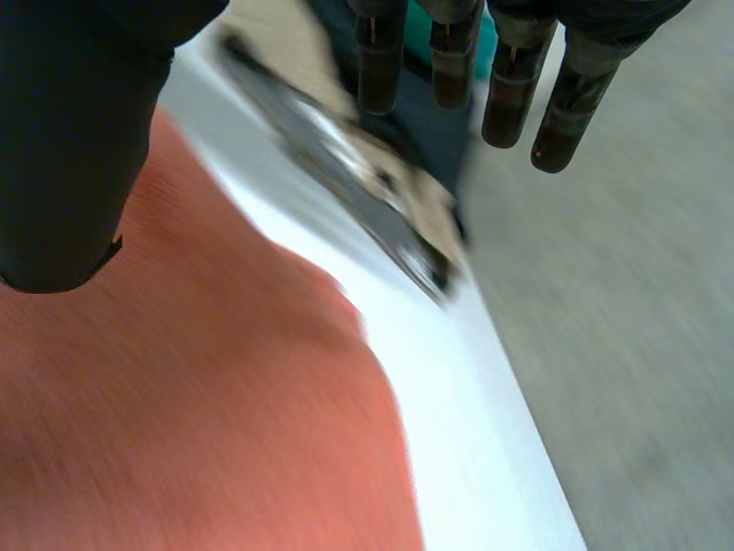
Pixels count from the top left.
(1) how far away is point x=728, y=184 from the camera in this shot
(Unit: cm)
Solution: 57.5
(2) Please estimate how far point x=506, y=491 lies from point x=407, y=226. (Unit: cm)
Solution: 26.3
(3) Roughly how far is point x=342, y=62 from point x=532, y=366 in the actual scene (cm)?
Solution: 46.7
(4) How far back from the lens is point x=506, y=491 (cm)?
Solution: 39.1
